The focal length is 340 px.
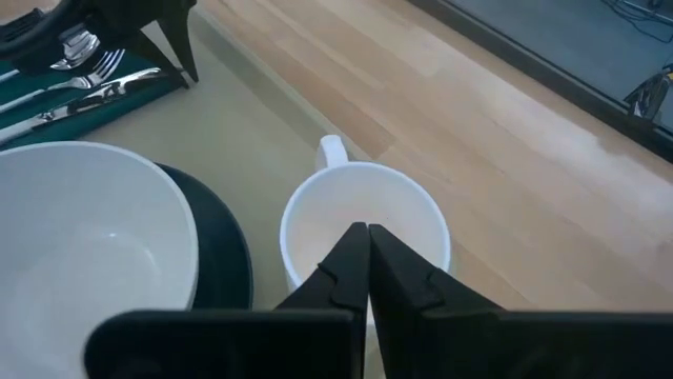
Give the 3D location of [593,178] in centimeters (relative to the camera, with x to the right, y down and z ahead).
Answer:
(25.2, -1.1, 33.2)

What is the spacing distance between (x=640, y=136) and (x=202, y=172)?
444mm

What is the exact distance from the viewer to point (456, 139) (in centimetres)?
33.9

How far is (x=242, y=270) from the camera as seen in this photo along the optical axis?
24.2cm

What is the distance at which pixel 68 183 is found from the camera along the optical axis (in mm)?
211

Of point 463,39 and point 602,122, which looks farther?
point 463,39

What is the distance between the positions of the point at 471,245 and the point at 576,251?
94mm

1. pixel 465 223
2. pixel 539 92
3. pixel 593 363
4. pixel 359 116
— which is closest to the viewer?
pixel 593 363

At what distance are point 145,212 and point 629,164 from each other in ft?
1.458

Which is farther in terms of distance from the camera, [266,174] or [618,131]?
[618,131]

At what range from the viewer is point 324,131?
0.324 m

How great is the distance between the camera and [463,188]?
309 mm

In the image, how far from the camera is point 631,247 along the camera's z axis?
29.5 centimetres

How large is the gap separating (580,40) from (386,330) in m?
0.494

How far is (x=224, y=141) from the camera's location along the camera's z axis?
0.305 meters

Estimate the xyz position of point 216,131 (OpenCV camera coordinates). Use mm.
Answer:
(-110, -53, 311)

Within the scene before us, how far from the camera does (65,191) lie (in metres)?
0.213

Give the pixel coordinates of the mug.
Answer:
(328, 216)
